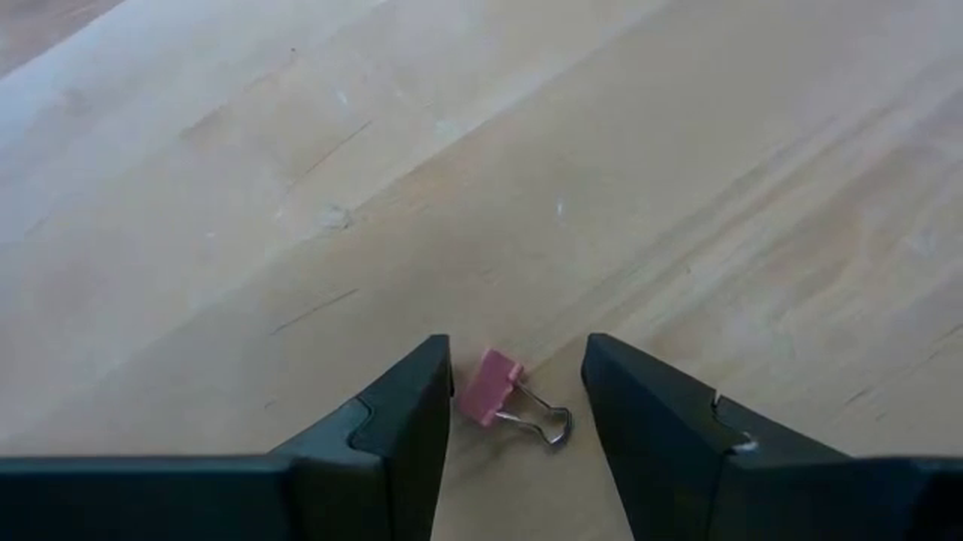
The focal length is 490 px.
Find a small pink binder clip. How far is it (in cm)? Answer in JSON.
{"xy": [483, 397], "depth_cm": 9.9}
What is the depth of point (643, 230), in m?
0.101
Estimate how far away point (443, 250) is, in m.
0.104
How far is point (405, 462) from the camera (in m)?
0.064
